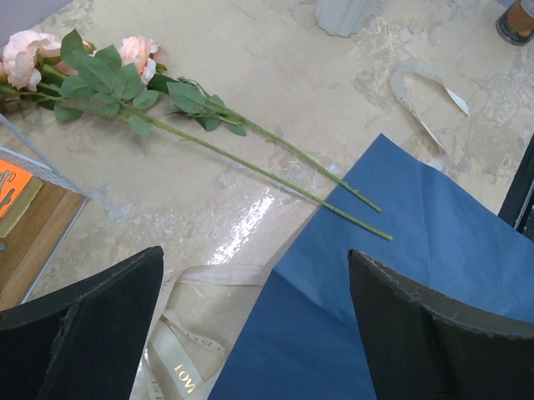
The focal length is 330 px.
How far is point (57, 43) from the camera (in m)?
0.387
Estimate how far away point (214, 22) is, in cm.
51.2
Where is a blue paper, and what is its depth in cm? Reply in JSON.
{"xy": [297, 350], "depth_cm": 26.2}
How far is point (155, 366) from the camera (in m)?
0.347
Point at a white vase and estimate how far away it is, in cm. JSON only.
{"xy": [342, 17], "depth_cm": 50.6}
